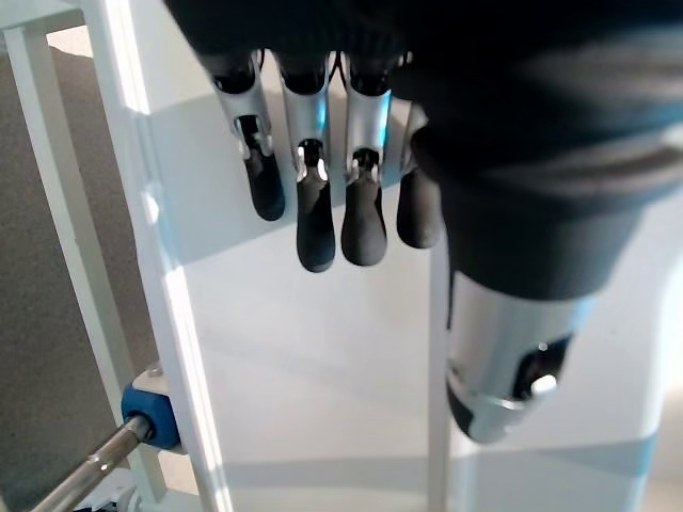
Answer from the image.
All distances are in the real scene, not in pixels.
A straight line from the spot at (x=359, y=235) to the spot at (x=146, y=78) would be 11.9 cm long.
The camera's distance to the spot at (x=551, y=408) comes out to 14.5 cm.
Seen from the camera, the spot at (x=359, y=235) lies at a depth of 12.6 cm.
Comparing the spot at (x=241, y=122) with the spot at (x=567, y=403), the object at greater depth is the spot at (x=567, y=403).
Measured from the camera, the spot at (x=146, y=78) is 14.8 cm away.
